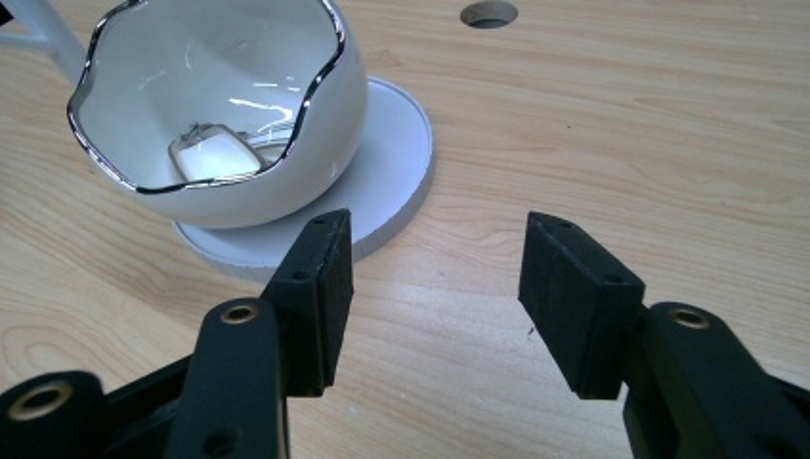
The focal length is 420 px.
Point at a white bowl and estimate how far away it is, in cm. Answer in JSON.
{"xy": [218, 75], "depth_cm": 24.4}
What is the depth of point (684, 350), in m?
0.061
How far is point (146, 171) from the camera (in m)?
0.215
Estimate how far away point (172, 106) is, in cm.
23.7
